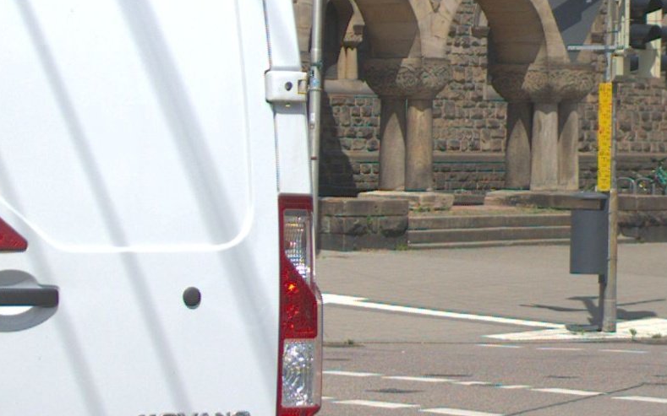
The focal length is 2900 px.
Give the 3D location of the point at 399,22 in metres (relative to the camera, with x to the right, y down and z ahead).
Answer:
(0.91, -2.56, 40.17)

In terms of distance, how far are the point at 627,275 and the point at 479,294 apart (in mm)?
2978

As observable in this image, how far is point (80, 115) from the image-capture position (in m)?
6.40

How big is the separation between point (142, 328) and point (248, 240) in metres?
0.34

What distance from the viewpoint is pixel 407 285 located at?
101ft

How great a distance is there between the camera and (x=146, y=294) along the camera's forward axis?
6.43m

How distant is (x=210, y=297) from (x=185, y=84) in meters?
0.48

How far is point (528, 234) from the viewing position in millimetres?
38785

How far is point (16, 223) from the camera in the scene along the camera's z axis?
20.7ft

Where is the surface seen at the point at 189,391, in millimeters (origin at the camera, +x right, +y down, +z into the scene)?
(-320, 406, 6457)

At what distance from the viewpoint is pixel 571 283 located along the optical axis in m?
31.3

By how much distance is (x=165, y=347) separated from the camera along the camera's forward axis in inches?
255

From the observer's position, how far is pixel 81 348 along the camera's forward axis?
6.38 meters

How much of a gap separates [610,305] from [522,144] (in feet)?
75.2

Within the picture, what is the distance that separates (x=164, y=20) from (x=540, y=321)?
21.0 meters

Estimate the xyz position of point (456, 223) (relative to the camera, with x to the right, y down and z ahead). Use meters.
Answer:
(1.60, 0.19, 37.98)

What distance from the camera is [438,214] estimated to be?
38.0m
